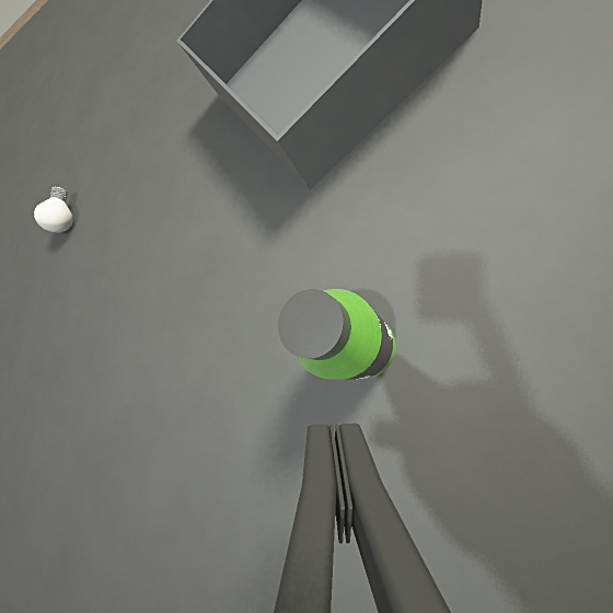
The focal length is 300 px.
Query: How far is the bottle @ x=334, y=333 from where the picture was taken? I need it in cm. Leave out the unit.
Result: 12.3
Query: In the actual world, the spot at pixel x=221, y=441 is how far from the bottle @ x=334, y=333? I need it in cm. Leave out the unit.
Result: 18.1
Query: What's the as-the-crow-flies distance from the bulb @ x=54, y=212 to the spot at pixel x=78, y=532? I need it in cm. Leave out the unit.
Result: 36.0
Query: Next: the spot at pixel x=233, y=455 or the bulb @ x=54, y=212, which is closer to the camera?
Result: spot at pixel x=233, y=455
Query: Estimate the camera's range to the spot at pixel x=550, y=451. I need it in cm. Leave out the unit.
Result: 16.7
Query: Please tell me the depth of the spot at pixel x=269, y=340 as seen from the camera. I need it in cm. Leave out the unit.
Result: 25.1
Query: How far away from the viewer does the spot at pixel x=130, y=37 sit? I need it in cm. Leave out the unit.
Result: 45.5
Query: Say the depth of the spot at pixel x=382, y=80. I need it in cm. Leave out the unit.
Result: 22.3
